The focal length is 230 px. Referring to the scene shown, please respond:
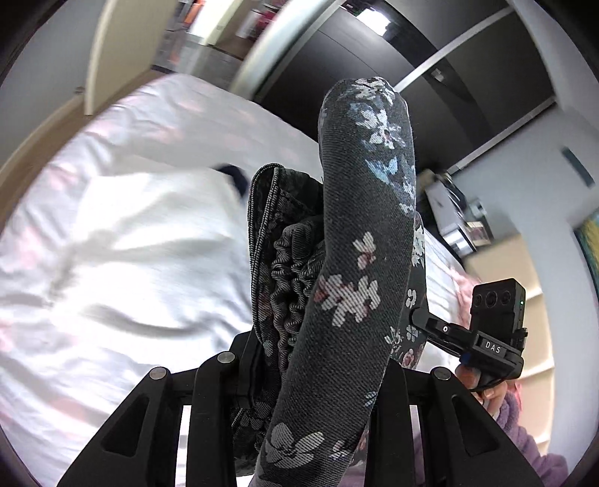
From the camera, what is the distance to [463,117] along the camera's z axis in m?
1.166

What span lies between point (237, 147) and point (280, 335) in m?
0.522

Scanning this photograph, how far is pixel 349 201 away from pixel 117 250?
349 mm

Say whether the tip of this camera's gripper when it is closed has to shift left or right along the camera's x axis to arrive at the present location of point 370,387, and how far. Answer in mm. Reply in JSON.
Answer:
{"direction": "right", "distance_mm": 21}

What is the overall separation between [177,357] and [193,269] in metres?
0.138

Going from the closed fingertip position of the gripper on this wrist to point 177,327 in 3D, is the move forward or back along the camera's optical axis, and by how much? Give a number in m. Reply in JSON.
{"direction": "forward", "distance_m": 0.152}

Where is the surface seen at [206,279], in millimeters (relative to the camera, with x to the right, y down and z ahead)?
(-146, 41, 339)

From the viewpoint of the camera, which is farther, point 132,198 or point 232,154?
point 232,154

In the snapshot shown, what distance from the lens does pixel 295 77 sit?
1220 mm

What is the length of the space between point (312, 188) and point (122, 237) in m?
0.332

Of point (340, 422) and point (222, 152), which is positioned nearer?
point (340, 422)

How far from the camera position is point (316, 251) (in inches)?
3.36

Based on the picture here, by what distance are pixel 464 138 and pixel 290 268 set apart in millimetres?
1975

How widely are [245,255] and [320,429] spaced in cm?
36.5

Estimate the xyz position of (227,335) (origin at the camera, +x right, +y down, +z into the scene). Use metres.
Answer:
(-0.110, 0.123, 0.320)

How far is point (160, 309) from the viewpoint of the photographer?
27.9cm

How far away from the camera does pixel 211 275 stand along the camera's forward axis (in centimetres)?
34.6

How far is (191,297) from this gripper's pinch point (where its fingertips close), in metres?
0.247

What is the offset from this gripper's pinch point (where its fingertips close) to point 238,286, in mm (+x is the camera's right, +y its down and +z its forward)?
(-100, 20, 235)

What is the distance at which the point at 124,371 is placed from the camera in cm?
20.9

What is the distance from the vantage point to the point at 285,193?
0.090 metres

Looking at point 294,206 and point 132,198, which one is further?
point 132,198

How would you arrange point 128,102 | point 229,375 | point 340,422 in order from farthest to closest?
point 128,102 > point 229,375 > point 340,422

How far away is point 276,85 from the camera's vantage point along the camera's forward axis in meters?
1.269

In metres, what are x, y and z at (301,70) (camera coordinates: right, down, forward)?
(0.009, -1.204, 1.173)

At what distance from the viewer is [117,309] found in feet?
0.781

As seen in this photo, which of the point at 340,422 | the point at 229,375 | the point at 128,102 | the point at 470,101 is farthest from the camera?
the point at 470,101
